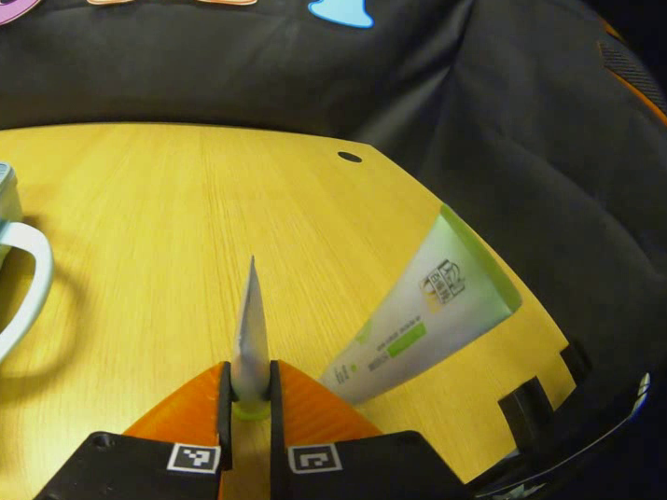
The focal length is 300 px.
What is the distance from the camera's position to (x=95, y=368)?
0.424 feet

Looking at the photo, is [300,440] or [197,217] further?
[197,217]

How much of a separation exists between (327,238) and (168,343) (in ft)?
0.69

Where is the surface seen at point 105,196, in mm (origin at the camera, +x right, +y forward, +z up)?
(-256, 264, 71)

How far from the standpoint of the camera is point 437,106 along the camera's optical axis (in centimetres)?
71.3

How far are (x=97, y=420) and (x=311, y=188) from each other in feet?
1.30

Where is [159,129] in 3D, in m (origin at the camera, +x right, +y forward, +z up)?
(-0.330, 0.471, 0.277)

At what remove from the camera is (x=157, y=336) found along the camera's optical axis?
6.65 inches

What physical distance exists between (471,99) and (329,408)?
2.732 feet

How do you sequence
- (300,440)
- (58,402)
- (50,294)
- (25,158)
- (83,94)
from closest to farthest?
(300,440), (58,402), (50,294), (25,158), (83,94)

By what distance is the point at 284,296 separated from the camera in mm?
242

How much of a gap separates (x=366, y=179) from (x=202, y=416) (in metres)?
0.50

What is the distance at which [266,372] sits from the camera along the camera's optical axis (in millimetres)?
114

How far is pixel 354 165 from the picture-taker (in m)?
0.57

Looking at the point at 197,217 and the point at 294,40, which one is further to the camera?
the point at 294,40

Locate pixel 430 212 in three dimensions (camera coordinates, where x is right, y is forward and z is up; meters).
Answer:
(0.170, 0.496, 0.071)

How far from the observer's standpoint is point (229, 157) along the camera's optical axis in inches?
17.25

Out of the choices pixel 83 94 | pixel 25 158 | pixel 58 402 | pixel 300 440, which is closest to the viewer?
pixel 300 440

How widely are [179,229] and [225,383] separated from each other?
0.21 m

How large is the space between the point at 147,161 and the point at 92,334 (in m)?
0.32

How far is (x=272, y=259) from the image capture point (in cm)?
27.4

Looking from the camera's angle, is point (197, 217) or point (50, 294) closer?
point (50, 294)

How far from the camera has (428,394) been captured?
212mm
